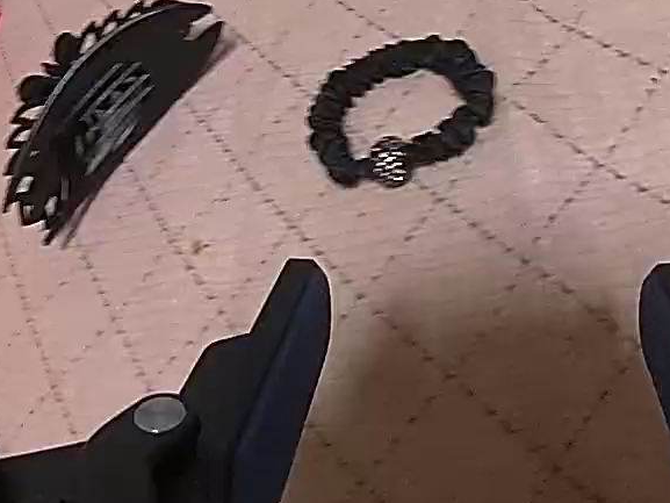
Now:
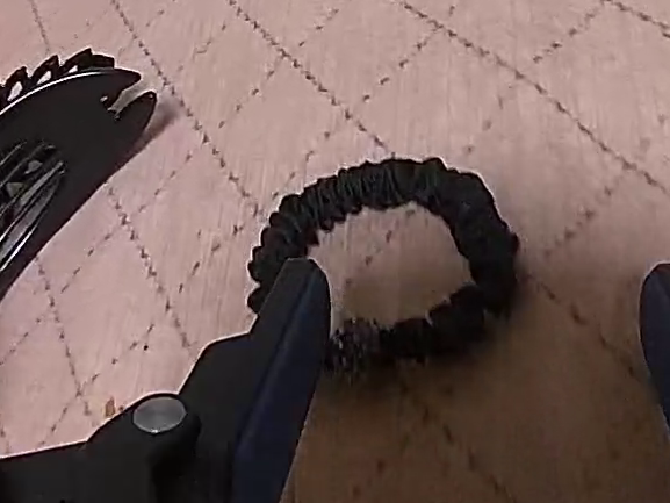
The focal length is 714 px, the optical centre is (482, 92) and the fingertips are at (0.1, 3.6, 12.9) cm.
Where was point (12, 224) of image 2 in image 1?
[106, 132]
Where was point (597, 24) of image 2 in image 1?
out of view
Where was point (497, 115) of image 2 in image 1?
[477, 8]
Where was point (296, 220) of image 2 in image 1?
[340, 86]
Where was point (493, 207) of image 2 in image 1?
[476, 59]
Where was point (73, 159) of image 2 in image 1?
[157, 78]
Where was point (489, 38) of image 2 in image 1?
out of view
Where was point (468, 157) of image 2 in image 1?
[458, 34]
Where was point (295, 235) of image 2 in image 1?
[338, 98]
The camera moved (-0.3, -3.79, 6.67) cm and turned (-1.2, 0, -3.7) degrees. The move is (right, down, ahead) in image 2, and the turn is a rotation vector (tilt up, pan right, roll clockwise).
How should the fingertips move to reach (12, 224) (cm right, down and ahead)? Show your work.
Same point in image 1: (106, 132)
Lens distortion: too large to triangulate
Estimated depth ≈ 17.6 cm
Right of the camera ≈ -14.0 cm
Down from the camera ≈ 3.9 cm
Offset = (right, down, depth) - fingertips = (-14.0, 3.9, 17.6) - (0.1, 3.6, 12.9) = (-14.1, 0.3, 4.7) cm
Is that point where the fingertips would close? no
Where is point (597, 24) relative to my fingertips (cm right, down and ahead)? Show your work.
Same point in image 1: out of view, so can't triangulate
Estimated depth ≈ 17.4 cm
Right of the camera = (x - centre x) · depth / focal length = (597 - 482) · 17.4 / 714 = 2.8 cm
Down from the camera = (y - centre y) · depth / focal length = (24 - 92) · 17.4 / 714 = -1.7 cm
Offset = (right, down, depth) - fingertips = (2.8, -1.7, 17.4) - (0.1, 3.6, 12.9) = (2.7, -5.3, 4.5) cm
Is that point where the fingertips would close? no
